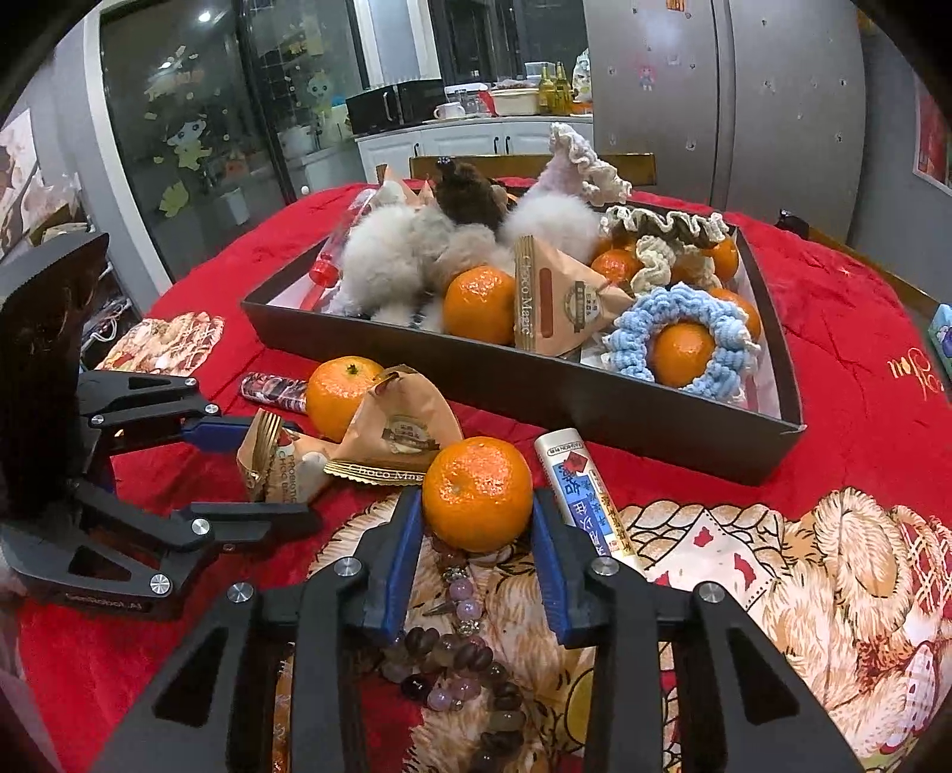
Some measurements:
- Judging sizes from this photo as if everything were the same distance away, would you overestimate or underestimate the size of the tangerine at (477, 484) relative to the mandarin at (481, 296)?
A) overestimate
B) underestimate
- A
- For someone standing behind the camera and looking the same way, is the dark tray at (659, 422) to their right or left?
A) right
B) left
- A
